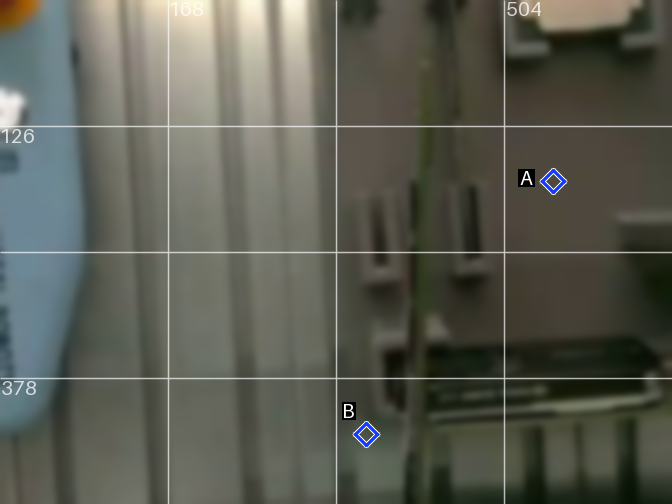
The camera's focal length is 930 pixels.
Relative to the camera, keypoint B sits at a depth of 0.387 m.
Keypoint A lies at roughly 0.377 m from the camera.
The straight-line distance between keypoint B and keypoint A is 0.131 m.
